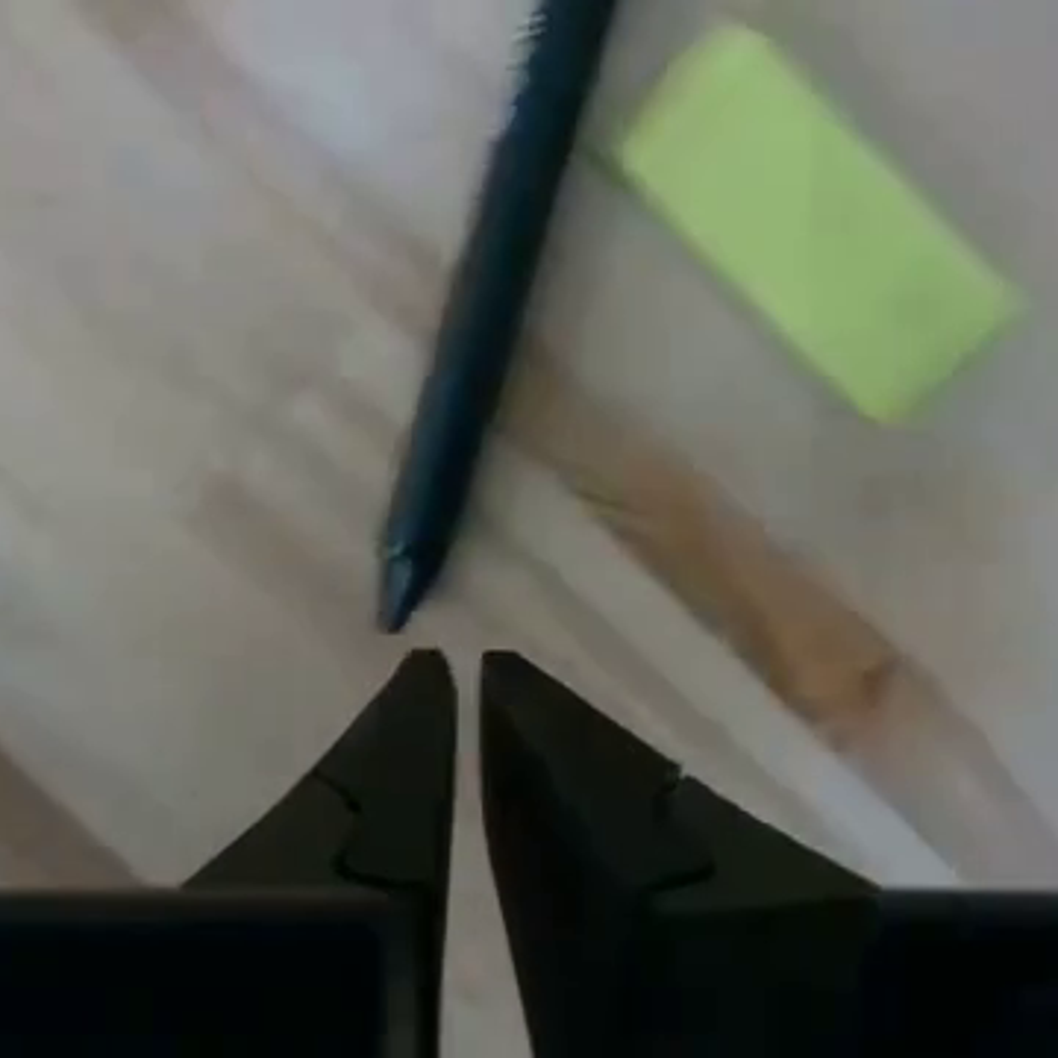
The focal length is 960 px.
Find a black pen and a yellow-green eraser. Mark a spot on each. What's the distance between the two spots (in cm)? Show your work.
Black pen: at (483, 321), depth ≈ 12.2 cm
Yellow-green eraser: at (777, 192), depth ≈ 11.9 cm
Offset in the image plane ≈ 4.0 cm
Depth offset = 12.2 − 11.9 = 0.3 cm
Total distance = √(offset in the image plane² + depth offset²) = √(4.0² + 0.3²) = 4.0 cm
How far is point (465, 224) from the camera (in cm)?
12.5
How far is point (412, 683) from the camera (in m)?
0.09
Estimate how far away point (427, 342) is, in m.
0.13
